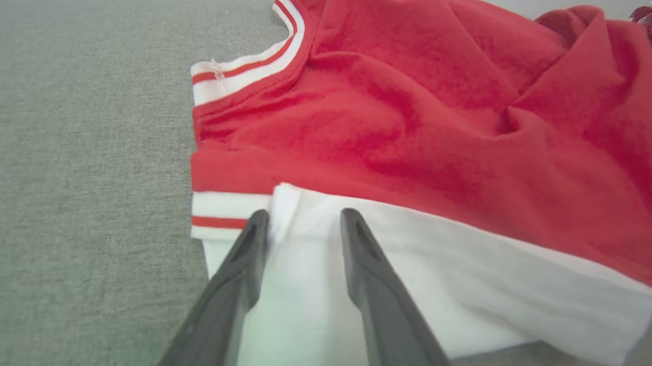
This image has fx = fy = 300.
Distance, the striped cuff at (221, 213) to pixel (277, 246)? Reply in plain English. roughly 0.028 m
